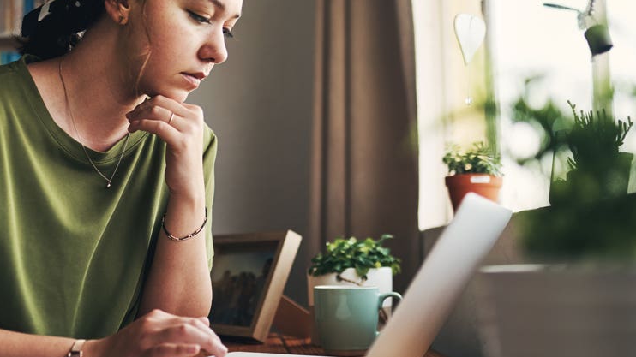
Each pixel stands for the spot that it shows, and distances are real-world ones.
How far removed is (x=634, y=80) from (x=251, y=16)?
2594 mm

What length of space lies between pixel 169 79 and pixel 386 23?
1091 mm

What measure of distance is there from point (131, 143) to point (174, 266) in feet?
0.77

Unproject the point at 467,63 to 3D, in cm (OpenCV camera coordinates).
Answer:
(29, -22, 143)

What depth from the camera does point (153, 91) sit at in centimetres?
118

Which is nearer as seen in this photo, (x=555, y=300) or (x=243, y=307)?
(x=555, y=300)

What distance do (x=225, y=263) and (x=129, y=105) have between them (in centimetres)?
63

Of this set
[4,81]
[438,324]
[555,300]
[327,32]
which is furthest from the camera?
[327,32]

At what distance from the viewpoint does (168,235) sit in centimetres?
116

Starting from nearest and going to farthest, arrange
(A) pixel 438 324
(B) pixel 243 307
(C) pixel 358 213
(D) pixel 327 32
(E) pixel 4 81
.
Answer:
(A) pixel 438 324
(E) pixel 4 81
(B) pixel 243 307
(C) pixel 358 213
(D) pixel 327 32

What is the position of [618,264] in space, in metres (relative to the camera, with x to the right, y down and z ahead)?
(0.13, 0.04, 0.34)

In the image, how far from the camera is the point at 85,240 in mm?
1062

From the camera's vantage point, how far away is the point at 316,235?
227 centimetres

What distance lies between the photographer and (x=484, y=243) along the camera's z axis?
654mm

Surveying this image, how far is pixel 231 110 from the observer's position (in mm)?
2900

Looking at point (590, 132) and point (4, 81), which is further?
point (4, 81)

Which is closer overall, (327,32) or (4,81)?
(4,81)

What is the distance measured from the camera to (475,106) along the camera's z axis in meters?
0.42

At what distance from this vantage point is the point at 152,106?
112cm

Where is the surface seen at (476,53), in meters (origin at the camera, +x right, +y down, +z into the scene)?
(0.32, -0.26, 1.50)

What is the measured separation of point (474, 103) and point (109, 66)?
90 centimetres

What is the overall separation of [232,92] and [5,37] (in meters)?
0.94

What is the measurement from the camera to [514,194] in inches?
64.5
